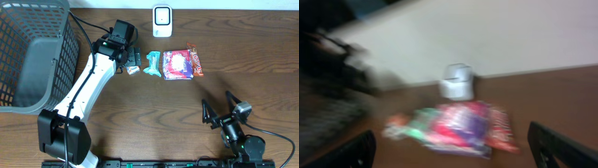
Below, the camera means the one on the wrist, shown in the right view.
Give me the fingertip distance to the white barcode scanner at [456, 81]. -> Something like 0.421 m.
